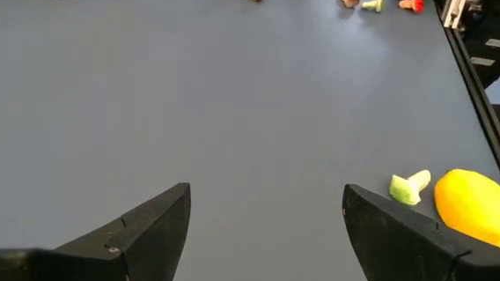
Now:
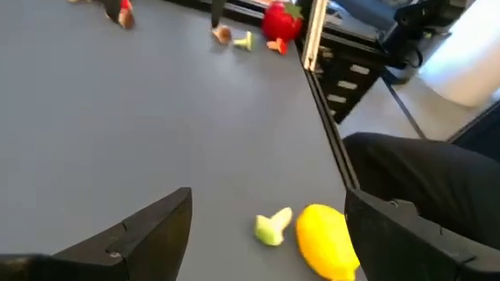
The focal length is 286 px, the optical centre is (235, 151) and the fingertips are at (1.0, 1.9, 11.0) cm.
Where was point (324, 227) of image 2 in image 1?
[468, 192]
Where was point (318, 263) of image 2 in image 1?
[462, 226]
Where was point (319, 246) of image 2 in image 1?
[463, 209]
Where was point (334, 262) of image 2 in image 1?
[485, 226]
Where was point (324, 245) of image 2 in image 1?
[470, 208]
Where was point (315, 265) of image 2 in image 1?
[459, 227]
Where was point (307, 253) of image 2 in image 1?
[448, 215]
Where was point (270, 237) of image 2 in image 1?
[406, 196]
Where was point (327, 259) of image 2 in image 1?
[474, 222]
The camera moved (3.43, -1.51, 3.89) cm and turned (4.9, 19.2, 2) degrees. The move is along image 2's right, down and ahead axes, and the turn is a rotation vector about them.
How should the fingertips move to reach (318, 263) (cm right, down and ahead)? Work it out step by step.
In image 1: (462, 226)
Lens distortion: small
With the camera's turn undone = (462, 226) rotated by (-4.9, -19.2, -2) degrees = (340, 232)
Disparity in y = 232 - 263 = -31 px
Pixels from centre = 232 - 151 = 81 px
Depth = (focal length * move down - pixels from centre * move ahead) / disparity = (286 * (-1.51) - 81 * 3.89) / (-31) = (-431.86 - 315.09) / (-31) = -746.95 / (-31) = 24.1 cm
Right of the camera: about 7.0 cm
Down from the camera: about 9.6 cm
From the fingertips = (right, down, depth) - fingertips = (7.0, 9.6, 24.1) - (1.0, 1.9, 11.0) = (6.0, 7.7, 13.1) cm
Between the fingers? no
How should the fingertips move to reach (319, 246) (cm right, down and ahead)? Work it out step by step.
In image 1: (463, 209)
Lens distortion: small
With the camera's turn undone = (463, 209) rotated by (-4.9, -19.2, -2) degrees = (340, 217)
Disparity in y = 217 - 246 = -29 px
Pixels from centre = 217 - 151 = 66 px
Depth = (focal length * move down - pixels from centre * move ahead) / disparity = (286 * (-1.51) - 66 * 3.89) / (-29) = (-431.86 - 256.74) / (-29) = -688.6 / (-29) = 23.7 cm
Right of the camera = (x - centre x) * depth / focal length = (319 - 235) * 23.7 / 286 = 7.0 cm
Down from the camera = (y - centre y) * depth / focal length = (246 - 151) * 23.7 / 286 = 7.9 cm
From the fingertips = (right, down, depth) - fingertips = (7.0, 7.9, 23.7) - (1.0, 1.9, 11.0) = (6.0, 6.0, 12.7) cm
Between the fingers? no
